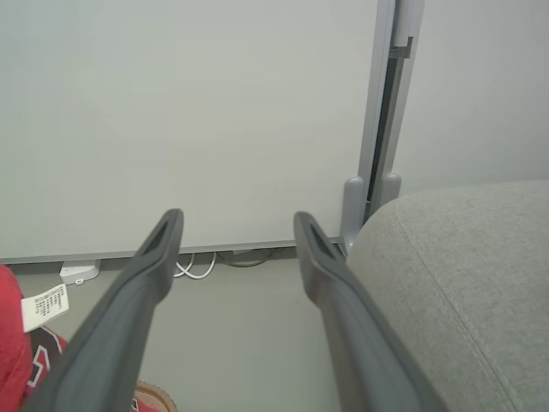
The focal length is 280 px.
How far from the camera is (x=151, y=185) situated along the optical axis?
0.580m

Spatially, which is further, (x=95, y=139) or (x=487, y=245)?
(x=95, y=139)

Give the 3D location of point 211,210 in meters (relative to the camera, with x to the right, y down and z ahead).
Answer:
(-0.146, 0.011, 0.630)

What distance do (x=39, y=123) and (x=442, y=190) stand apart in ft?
2.268

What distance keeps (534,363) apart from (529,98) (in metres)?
0.594

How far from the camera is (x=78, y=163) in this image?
53.8cm

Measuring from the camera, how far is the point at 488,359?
0.192m

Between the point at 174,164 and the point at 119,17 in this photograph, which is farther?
the point at 174,164

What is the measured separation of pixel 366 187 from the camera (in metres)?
0.644

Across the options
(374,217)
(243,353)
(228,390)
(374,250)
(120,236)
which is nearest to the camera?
(374,250)

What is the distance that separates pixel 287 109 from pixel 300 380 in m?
0.489

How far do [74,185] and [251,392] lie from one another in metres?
0.548

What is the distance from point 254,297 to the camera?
0.653 meters

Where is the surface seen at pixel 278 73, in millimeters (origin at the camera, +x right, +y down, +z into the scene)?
(6, -234, 496)

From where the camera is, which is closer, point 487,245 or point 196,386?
point 487,245

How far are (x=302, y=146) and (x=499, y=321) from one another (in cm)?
42.9

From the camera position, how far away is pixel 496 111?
0.578 meters

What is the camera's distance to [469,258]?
0.256 m

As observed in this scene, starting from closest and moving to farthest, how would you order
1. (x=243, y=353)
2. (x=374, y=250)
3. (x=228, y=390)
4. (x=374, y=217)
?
(x=374, y=250), (x=374, y=217), (x=228, y=390), (x=243, y=353)

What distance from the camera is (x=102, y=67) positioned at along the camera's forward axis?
45.3 centimetres

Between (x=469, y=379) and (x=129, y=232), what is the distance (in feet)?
2.148

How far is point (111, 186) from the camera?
0.572 m

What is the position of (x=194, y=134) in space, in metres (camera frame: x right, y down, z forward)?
(-0.157, -0.141, 0.534)
